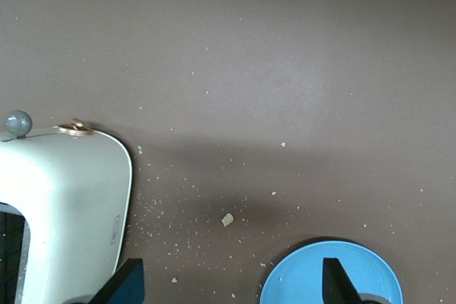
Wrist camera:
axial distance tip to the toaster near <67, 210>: 11.5 cm
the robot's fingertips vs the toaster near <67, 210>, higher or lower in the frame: lower
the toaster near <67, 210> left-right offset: left by 16.2 cm
